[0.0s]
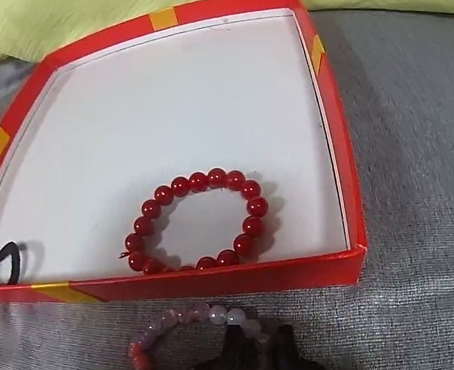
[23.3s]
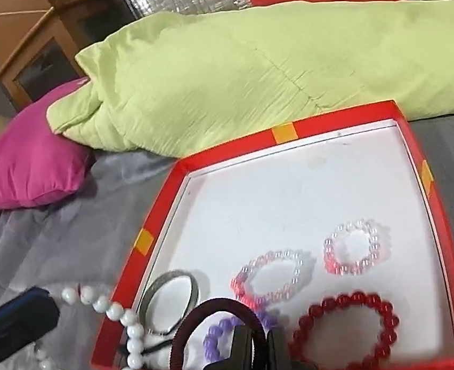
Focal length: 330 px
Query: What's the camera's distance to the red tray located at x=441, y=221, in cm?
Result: 17.3
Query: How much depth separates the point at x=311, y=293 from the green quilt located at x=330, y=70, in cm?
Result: 13.8
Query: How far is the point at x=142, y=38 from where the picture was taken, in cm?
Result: 53.2
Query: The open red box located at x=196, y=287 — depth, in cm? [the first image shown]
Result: 12.4
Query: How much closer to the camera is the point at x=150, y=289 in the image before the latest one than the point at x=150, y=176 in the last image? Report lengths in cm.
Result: 38.8
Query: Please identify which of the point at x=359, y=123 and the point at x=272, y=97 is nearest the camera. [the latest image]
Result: point at x=359, y=123
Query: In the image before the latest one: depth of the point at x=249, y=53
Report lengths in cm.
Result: 24.3
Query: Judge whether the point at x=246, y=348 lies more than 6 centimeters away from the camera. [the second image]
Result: yes
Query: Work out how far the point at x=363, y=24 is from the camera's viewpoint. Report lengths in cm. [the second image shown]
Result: 32.3
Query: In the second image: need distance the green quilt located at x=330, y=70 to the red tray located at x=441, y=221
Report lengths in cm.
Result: 22.7
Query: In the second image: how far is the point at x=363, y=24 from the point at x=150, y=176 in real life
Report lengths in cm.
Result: 37.5
